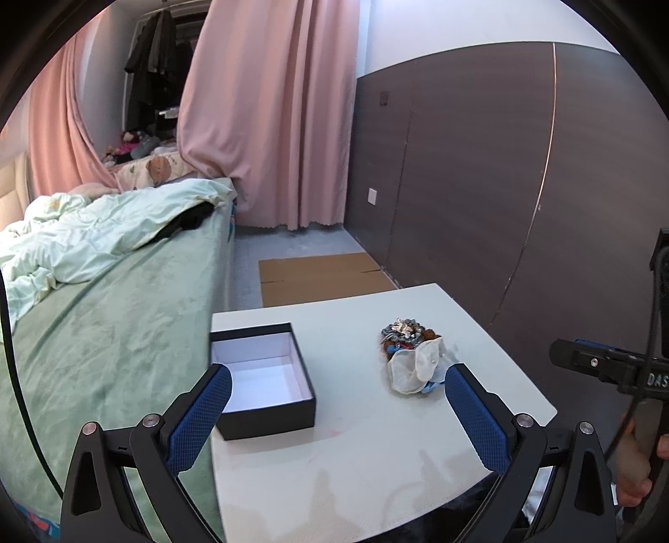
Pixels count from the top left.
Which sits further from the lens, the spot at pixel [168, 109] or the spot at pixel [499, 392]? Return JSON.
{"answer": "spot at pixel [168, 109]"}

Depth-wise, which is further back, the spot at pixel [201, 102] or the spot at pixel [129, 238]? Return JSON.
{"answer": "spot at pixel [201, 102]"}

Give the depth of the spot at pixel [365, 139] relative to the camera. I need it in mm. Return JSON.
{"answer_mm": 1427}

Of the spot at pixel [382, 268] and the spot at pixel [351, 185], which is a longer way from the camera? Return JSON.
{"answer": "spot at pixel [351, 185]"}

